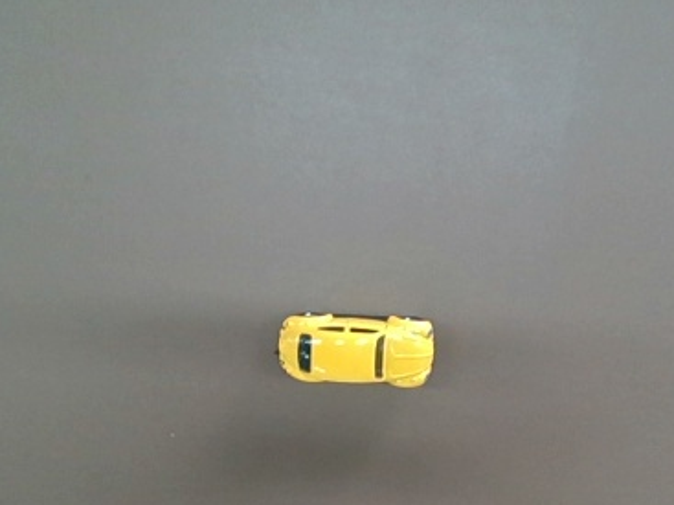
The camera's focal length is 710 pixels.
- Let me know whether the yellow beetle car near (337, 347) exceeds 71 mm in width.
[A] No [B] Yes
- A
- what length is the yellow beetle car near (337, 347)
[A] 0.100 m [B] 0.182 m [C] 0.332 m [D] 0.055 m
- A
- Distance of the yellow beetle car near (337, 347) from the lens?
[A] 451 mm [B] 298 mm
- A
